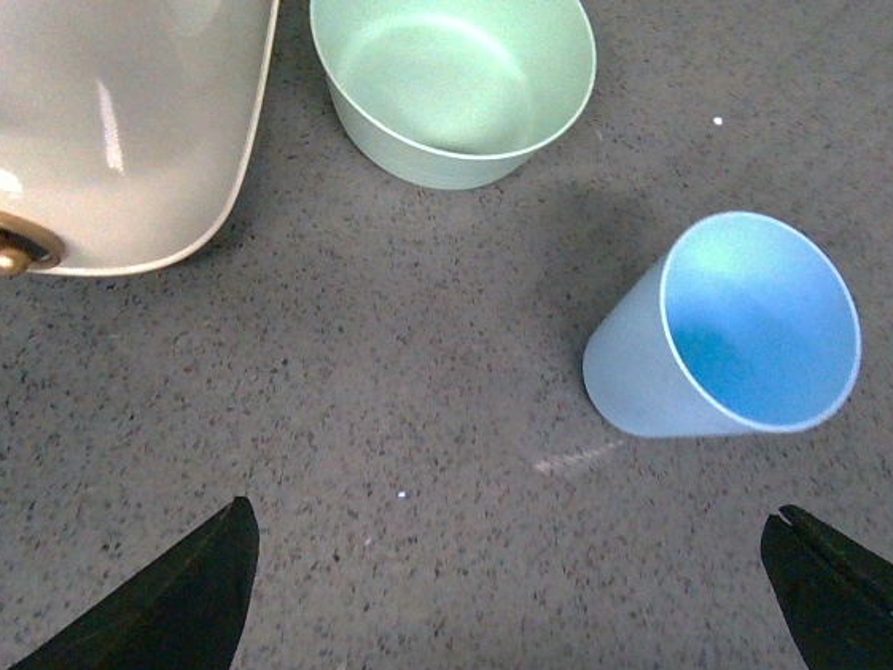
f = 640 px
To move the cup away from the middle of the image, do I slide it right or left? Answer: right
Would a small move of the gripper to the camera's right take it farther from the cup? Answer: no
